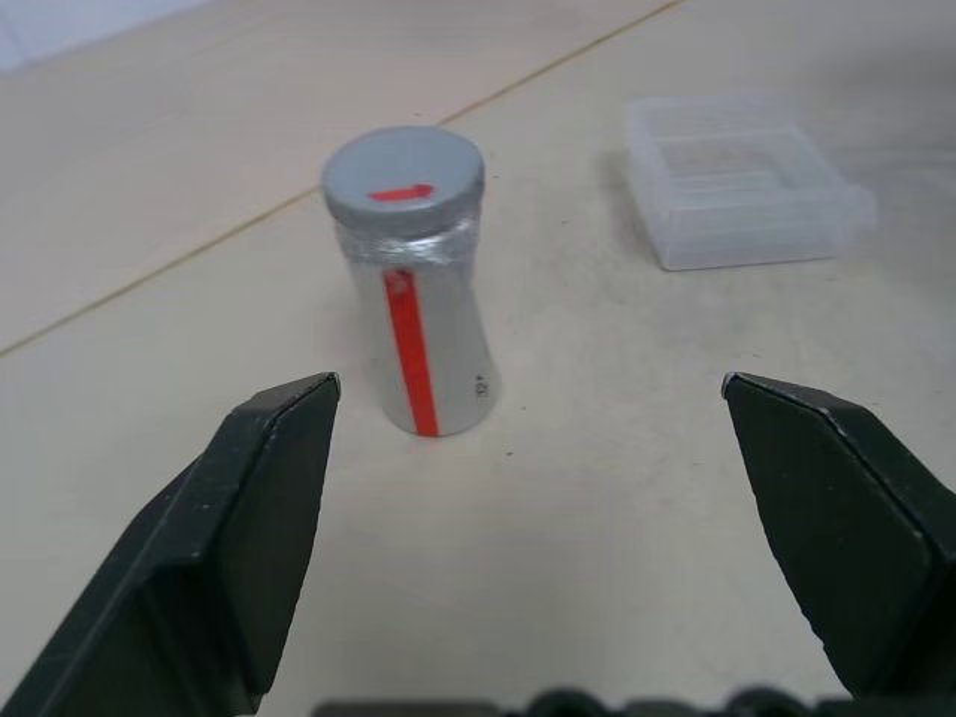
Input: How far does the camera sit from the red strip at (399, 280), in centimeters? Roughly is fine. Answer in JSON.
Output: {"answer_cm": 18}
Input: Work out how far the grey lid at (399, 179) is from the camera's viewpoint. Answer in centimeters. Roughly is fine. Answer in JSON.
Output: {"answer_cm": 17}
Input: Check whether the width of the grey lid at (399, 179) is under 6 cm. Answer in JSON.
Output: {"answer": true}
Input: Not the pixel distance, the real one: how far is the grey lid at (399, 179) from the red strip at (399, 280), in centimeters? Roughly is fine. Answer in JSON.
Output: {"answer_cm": 3}
